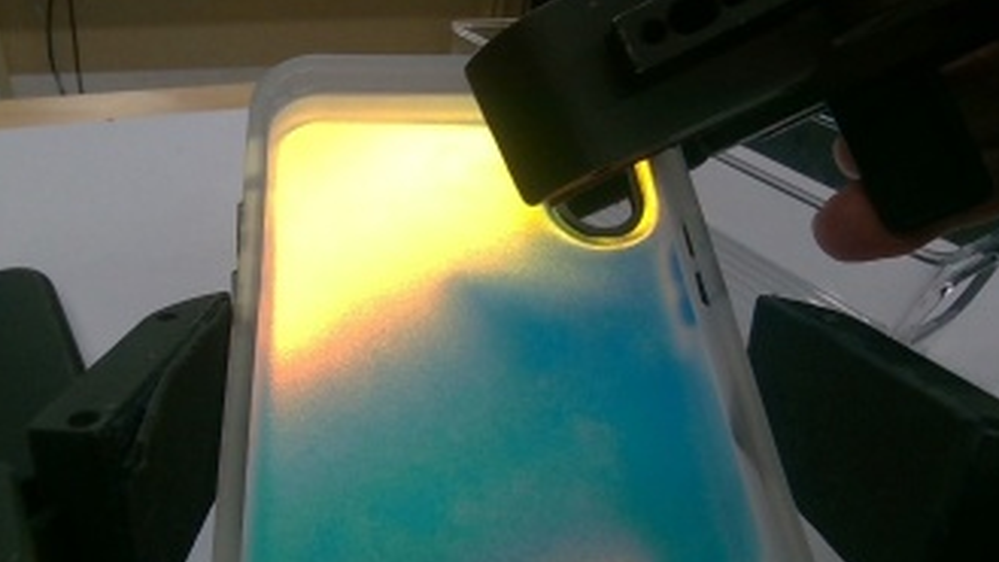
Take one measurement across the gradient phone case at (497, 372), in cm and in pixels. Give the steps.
Actual span ≈ 6.6 cm
Endpoints: (232, 372), (745, 372)
Span in pixels = 745 - 232 = 513 px
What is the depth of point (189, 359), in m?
0.079
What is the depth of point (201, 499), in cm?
8.0
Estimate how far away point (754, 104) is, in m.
0.086
